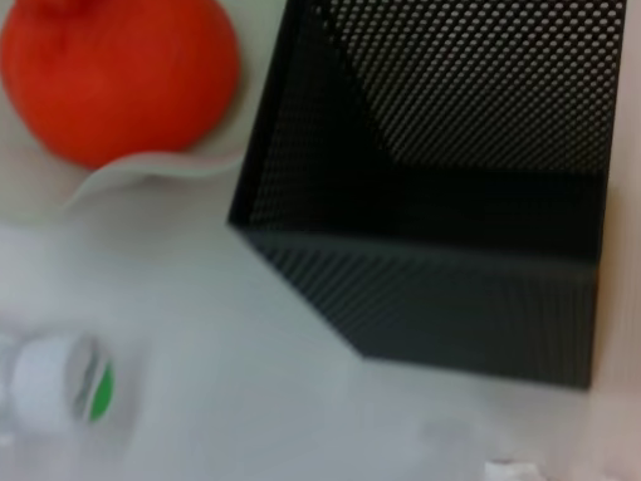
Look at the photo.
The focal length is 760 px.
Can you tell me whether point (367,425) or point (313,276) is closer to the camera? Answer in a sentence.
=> In this photo, of point (367,425) and point (313,276), the one closer to the camera is point (313,276).
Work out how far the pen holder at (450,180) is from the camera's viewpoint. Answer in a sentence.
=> The estimated depth of the pen holder at (450,180) from the camera is 26.0 cm.
